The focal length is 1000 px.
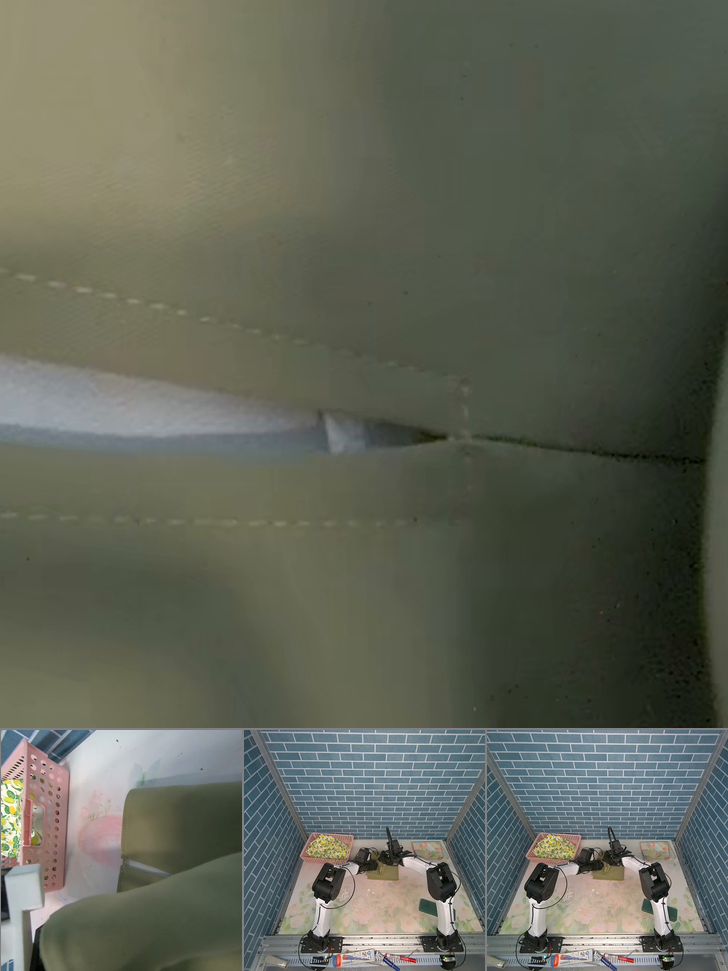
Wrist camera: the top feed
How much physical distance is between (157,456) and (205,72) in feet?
0.15

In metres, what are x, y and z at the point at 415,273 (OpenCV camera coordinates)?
(0.005, -0.011, 0.142)

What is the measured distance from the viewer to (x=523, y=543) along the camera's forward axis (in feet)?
0.49

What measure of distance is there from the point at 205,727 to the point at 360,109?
7.6cm

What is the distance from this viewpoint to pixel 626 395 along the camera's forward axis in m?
0.16

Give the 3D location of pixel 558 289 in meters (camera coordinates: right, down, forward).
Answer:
(0.025, -0.010, 0.157)

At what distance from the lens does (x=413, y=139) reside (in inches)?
5.63

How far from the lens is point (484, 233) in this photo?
0.15 meters

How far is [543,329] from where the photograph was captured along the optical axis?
0.15m

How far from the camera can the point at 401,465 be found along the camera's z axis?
139 millimetres

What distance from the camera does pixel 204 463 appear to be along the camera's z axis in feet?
0.40

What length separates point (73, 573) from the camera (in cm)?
10.9

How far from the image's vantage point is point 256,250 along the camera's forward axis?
0.13 metres

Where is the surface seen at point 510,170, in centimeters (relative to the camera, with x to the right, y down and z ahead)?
(1.8, -2.5, 15.2)
